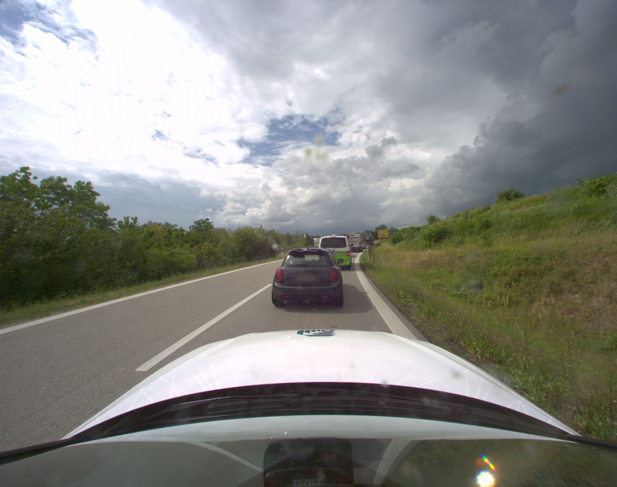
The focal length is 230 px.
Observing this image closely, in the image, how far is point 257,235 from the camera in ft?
109

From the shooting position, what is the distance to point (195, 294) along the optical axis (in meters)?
7.16

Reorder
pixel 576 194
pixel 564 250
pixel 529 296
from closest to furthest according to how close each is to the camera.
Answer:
pixel 529 296 < pixel 564 250 < pixel 576 194

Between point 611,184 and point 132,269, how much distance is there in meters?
31.0

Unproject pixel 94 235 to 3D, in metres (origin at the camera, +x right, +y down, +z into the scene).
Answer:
(-10.85, -0.33, 11.46)

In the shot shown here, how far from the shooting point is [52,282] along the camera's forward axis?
962 centimetres

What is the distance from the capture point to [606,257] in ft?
18.3

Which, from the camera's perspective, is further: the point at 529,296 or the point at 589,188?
the point at 589,188

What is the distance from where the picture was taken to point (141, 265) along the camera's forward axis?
14191 millimetres

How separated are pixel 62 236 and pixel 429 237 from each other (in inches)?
1058

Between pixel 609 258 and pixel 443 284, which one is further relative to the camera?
pixel 443 284

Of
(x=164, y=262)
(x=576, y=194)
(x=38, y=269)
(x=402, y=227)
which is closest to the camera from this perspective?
(x=38, y=269)

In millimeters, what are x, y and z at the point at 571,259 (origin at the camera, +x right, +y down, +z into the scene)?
(7017, 464, 6262)

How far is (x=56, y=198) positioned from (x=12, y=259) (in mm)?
10092

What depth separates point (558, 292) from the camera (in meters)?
5.78

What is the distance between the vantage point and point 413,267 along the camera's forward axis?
1358 cm

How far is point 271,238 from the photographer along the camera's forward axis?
3345cm

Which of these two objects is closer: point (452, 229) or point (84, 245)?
point (84, 245)

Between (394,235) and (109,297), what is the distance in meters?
69.3

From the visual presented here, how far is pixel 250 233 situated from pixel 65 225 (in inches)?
748

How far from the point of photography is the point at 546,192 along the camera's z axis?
914 inches

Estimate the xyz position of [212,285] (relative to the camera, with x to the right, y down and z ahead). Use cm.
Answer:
(-382, 164, 880)

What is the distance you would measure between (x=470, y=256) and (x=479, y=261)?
991 mm
